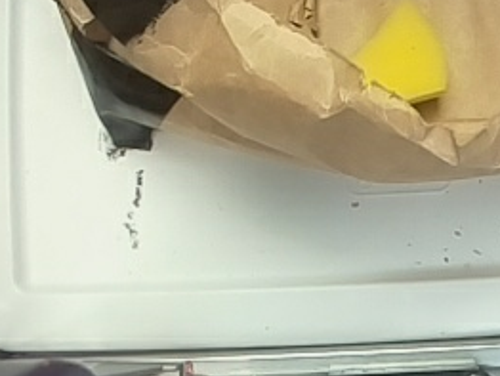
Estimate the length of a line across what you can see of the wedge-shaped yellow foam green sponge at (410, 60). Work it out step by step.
True size ≈ 3.9 cm
Edge pixels: (376, 32), (445, 89)
Size in pixels = √((445 − 376)² + (89 − 32)²) = 89 px
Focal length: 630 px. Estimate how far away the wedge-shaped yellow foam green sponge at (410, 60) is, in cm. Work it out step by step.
Depth = focal length × true size ÷ size in pixels = 630 × 3.9 ÷ 89 = 27.6 cm
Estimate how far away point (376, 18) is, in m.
0.295
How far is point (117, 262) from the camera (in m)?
0.291
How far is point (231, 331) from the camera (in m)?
0.287
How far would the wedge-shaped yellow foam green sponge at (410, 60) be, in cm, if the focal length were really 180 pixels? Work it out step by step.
Depth = focal length × true size ÷ size in pixels = 180 × 3.9 ÷ 89 = 7.9 cm
